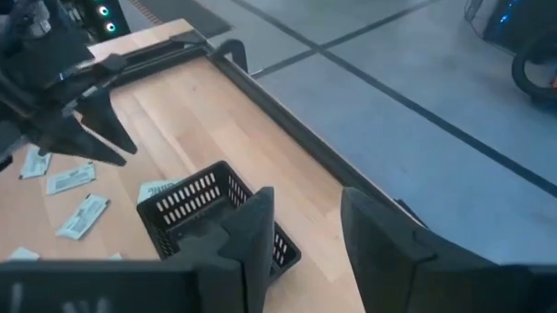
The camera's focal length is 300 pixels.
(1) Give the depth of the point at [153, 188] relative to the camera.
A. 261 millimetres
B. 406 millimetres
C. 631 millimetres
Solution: B. 406 millimetres
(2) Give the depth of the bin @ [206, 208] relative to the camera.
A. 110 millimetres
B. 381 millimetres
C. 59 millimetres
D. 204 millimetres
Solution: B. 381 millimetres
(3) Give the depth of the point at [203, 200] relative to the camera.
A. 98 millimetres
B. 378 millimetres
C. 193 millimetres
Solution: B. 378 millimetres
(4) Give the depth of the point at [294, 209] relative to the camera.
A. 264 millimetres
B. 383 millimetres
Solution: B. 383 millimetres
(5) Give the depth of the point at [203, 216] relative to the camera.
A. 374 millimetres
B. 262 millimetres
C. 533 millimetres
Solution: A. 374 millimetres
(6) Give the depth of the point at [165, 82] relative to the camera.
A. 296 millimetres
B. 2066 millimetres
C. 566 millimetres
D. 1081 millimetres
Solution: C. 566 millimetres
